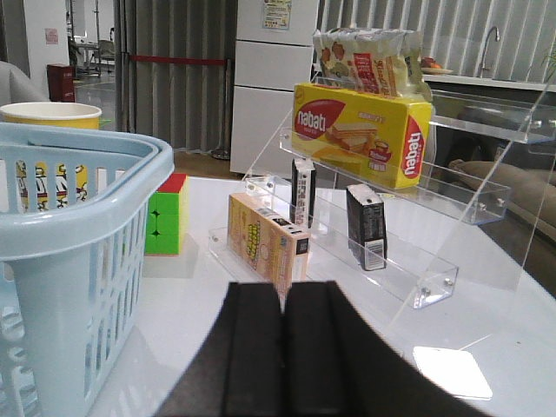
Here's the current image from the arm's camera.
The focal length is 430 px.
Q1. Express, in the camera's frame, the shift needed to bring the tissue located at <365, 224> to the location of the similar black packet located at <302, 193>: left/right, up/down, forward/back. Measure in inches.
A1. Left by 2.1 in, up by 1.2 in, forward by 3.7 in.

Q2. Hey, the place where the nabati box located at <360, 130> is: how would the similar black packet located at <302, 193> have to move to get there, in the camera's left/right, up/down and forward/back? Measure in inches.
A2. Right by 2.5 in, up by 2.7 in, back by 0.8 in.

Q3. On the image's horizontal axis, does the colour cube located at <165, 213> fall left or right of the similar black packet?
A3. Left.

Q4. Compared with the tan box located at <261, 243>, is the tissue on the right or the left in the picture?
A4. Right.

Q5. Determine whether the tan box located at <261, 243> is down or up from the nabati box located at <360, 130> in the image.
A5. Down.

